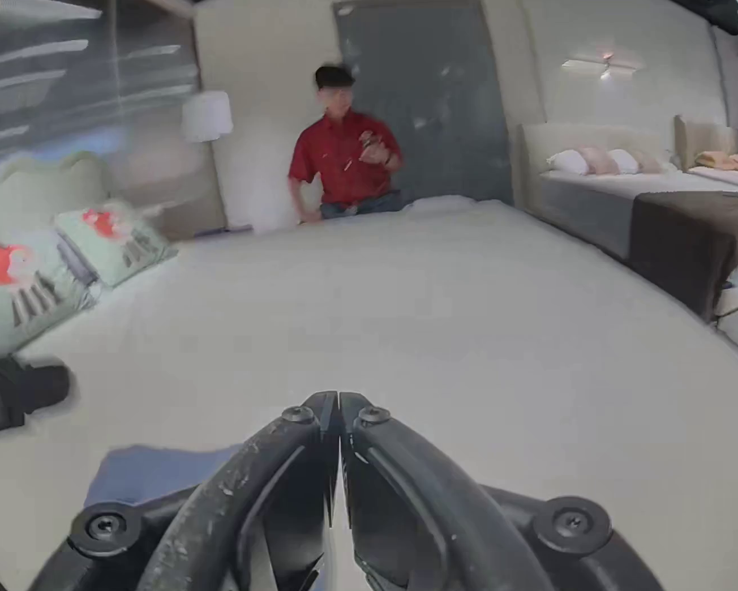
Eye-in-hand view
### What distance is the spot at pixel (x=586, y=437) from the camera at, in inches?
10.2

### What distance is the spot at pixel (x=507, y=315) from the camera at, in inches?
19.4

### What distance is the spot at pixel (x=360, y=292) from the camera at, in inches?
25.3

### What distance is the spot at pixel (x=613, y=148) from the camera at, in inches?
90.2

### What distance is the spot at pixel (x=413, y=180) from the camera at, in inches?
109.5

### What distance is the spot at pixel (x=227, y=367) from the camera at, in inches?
17.5

